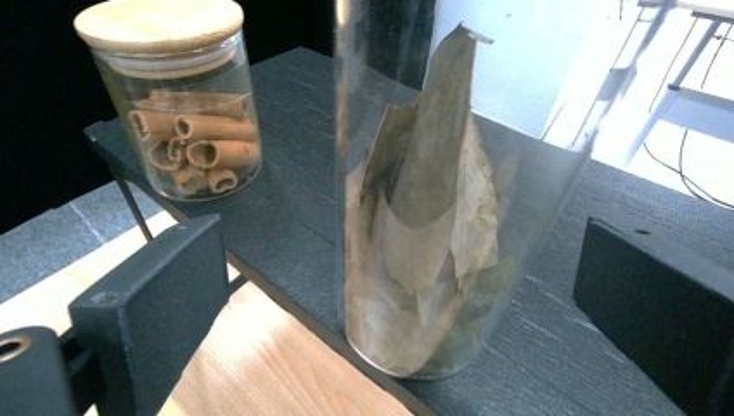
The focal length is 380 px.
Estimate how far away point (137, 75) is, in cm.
15.5
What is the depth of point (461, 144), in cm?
8.0
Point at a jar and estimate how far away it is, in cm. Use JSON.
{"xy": [167, 44], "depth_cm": 14.5}
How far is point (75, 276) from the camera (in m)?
0.415
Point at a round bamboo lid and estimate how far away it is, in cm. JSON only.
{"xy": [128, 26], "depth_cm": 14.9}
